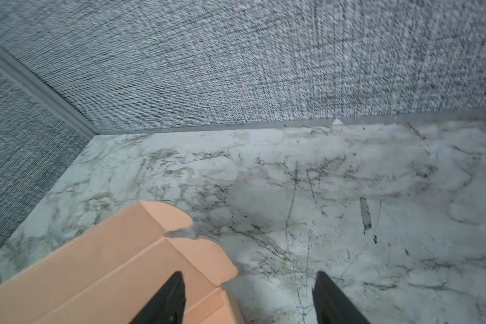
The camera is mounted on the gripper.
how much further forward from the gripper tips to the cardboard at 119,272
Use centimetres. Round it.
~5 centimetres

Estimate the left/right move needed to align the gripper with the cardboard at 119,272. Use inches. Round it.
4 inches left

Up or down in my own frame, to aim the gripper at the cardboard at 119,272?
down

